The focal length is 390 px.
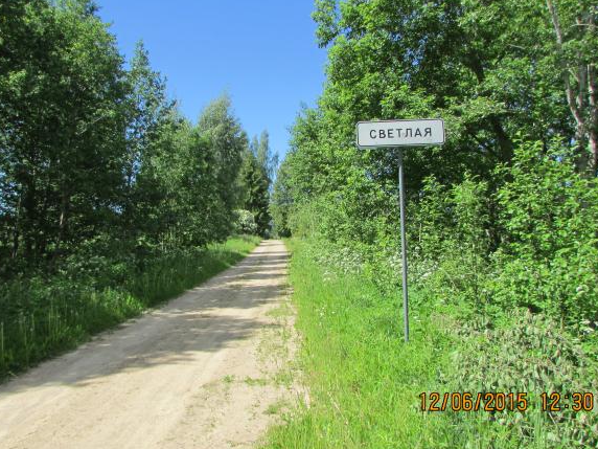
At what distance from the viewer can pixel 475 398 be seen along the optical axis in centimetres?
314

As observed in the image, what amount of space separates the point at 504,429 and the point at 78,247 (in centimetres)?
1265

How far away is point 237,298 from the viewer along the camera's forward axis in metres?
10.9

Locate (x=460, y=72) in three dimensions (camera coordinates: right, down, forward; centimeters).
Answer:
(495, -467, 1222)

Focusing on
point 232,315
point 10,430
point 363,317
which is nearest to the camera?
point 10,430

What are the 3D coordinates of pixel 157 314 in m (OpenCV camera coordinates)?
(-3.33, 2.11, 8.96)

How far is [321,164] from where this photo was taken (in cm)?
1947

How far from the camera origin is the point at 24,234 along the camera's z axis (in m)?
11.9

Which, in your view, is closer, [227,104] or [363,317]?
[363,317]

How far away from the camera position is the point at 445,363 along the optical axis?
4.05 m

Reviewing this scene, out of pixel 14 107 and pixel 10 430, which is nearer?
pixel 10 430

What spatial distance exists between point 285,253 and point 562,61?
2220 cm

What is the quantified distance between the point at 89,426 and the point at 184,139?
55.7ft

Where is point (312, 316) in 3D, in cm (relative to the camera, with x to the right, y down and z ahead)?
(24, 176, 751)

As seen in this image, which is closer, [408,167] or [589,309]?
[589,309]

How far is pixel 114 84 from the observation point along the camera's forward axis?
43.3ft

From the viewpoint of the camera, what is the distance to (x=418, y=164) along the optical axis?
11689 millimetres

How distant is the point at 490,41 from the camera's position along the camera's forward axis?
1201 centimetres

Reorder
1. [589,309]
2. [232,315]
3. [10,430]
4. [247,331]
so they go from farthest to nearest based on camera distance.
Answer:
1. [232,315]
2. [247,331]
3. [589,309]
4. [10,430]

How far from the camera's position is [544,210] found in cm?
560

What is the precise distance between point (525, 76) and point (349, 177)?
5162 millimetres

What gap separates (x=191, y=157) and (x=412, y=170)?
452 inches

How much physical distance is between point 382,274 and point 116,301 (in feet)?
19.6
